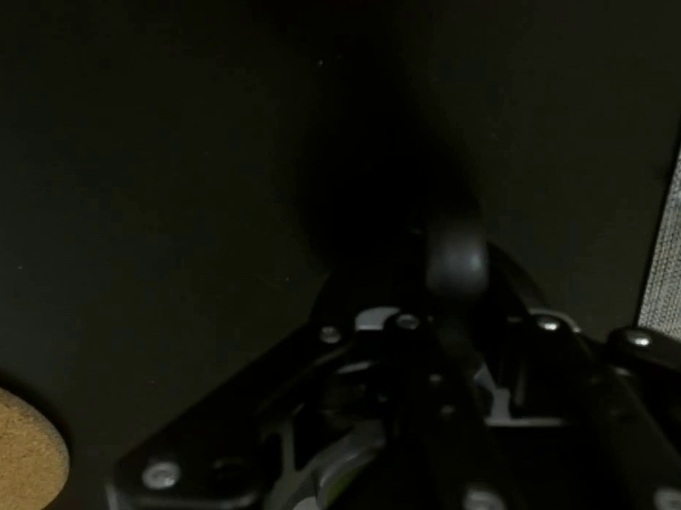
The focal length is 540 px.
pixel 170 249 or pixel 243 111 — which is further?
pixel 170 249

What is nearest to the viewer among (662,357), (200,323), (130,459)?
(130,459)

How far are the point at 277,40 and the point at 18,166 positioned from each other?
11.4 cm

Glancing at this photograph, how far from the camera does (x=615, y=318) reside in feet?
1.029

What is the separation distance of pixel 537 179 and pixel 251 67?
5.30 inches

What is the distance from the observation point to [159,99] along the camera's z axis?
0.660ft

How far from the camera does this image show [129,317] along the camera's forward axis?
272 millimetres

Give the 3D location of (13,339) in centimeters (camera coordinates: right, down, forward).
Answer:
(-16.4, 4.3, 27.4)

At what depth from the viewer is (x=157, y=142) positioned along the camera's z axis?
8.36 inches

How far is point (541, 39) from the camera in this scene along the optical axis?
201 mm

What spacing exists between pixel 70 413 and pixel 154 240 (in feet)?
0.471

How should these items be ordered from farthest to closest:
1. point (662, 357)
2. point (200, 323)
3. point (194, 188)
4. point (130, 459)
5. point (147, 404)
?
point (147, 404), point (200, 323), point (194, 188), point (662, 357), point (130, 459)

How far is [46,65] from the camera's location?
7.46 inches

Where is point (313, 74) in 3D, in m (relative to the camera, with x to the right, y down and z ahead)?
(-0.010, -0.068, 0.201)

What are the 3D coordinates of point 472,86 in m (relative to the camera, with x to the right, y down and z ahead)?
(0.052, -0.067, 0.210)

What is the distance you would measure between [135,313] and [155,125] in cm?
10.6

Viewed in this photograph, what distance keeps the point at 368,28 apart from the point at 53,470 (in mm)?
323

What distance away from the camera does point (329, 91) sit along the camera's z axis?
0.206m

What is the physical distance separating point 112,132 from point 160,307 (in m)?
0.096

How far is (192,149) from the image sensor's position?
0.708 ft

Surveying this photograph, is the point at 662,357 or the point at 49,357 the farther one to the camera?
the point at 49,357

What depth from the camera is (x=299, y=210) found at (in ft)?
0.787

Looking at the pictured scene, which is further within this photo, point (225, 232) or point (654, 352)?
point (225, 232)
